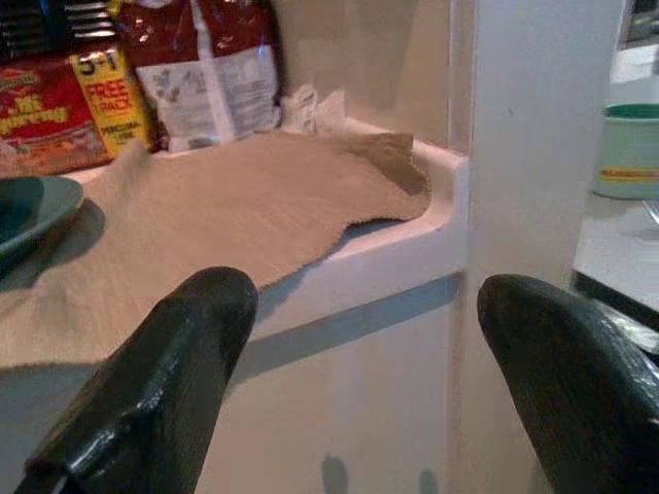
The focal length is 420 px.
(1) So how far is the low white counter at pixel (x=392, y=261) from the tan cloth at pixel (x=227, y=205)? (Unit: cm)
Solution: approx. 13.8 cm
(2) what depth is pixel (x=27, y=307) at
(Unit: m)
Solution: approx. 0.201 m
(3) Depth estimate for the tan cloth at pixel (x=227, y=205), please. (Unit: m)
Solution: approx. 0.304 m
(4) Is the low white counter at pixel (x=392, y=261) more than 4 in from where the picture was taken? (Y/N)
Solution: Y
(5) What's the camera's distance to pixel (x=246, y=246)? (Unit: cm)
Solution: approx. 24.4 cm
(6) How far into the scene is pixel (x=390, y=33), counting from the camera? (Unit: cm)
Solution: approx. 26.7 cm
